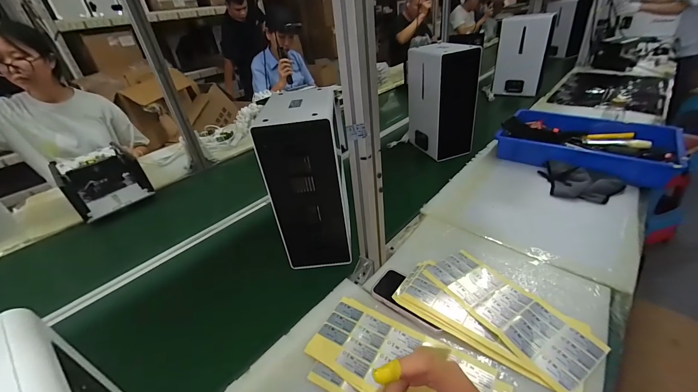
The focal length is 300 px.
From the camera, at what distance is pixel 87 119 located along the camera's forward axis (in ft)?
4.301

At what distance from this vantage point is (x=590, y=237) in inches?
29.16

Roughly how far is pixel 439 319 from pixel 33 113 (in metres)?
1.691

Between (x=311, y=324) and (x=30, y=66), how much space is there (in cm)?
142.6

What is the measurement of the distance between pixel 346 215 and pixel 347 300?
0.166m

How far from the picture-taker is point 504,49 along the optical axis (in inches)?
58.13

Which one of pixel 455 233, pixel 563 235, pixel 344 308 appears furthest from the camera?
pixel 563 235

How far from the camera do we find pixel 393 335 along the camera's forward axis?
0.507 meters

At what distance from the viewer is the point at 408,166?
1.163 meters

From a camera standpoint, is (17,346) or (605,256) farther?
(605,256)

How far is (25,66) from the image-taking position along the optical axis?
107.8 cm

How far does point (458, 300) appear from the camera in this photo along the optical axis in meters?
0.538

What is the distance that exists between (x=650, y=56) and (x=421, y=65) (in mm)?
1734

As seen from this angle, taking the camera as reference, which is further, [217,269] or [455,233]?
[455,233]

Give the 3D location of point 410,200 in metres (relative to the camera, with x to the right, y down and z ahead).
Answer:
(0.253, 0.020, 1.205)

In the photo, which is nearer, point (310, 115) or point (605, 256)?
point (310, 115)

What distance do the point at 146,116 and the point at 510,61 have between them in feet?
7.798

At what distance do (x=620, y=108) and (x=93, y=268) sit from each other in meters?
1.836

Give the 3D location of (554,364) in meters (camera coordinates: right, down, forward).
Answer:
(0.309, 0.252, 0.442)

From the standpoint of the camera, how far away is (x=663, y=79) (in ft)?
4.785

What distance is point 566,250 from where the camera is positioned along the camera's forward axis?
0.831 metres

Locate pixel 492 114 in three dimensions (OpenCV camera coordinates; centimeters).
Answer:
(76.6, -43.8, 158.0)

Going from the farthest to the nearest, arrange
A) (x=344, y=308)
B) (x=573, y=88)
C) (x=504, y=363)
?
1. (x=573, y=88)
2. (x=344, y=308)
3. (x=504, y=363)
